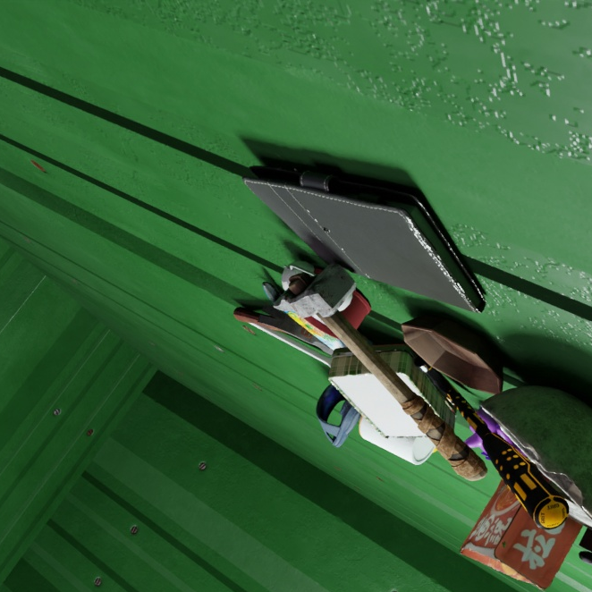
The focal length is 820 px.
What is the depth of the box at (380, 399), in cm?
111.4
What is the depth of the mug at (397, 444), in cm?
131.5
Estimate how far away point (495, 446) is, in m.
0.891
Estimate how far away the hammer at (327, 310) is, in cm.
91.2
